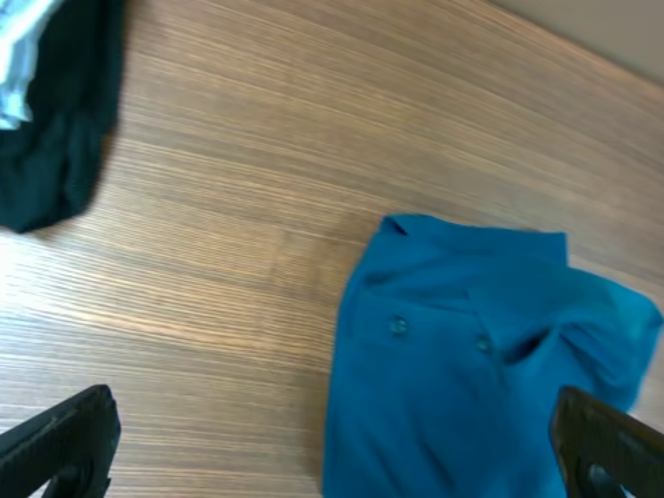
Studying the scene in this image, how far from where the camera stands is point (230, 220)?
0.348 meters

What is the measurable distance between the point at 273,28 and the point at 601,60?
1.212 feet

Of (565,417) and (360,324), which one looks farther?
(360,324)

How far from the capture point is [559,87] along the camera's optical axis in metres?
0.469

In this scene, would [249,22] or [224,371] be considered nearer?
[224,371]

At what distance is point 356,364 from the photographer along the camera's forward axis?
35.6cm

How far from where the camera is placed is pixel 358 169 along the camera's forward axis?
0.386 metres

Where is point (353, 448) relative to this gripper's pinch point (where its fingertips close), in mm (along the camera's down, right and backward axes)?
(119, 16, -247)

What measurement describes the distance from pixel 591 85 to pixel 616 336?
0.280 meters

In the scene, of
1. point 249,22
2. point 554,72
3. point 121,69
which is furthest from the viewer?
point 554,72

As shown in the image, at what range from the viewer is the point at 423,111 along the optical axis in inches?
16.26

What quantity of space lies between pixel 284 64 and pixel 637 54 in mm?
393

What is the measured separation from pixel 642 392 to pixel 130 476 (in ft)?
1.592

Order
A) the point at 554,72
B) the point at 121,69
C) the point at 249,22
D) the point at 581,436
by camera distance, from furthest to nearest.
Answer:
the point at 554,72 → the point at 249,22 → the point at 121,69 → the point at 581,436

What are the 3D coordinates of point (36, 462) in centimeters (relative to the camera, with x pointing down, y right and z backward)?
(3.4, -4.7, -7.1)

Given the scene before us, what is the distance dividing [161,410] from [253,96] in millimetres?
249

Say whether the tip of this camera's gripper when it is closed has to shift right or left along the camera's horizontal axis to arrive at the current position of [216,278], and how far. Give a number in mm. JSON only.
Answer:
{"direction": "left", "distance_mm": 87}

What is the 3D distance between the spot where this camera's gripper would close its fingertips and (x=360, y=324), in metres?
0.267

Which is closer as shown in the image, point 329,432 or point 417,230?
point 329,432

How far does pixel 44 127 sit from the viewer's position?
286mm

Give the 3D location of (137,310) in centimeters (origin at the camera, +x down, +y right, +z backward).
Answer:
(4.4, -13.8, -31.9)

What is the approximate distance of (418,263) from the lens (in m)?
0.376

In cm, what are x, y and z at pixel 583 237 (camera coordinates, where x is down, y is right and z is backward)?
(-1.2, 25.8, -45.6)

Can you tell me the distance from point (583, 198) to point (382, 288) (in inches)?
10.08

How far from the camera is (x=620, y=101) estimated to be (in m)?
0.496

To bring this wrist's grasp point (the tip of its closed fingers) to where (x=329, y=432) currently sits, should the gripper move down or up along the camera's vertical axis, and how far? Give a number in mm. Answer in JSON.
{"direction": "down", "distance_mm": 106}

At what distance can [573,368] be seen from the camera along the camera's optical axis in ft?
1.298
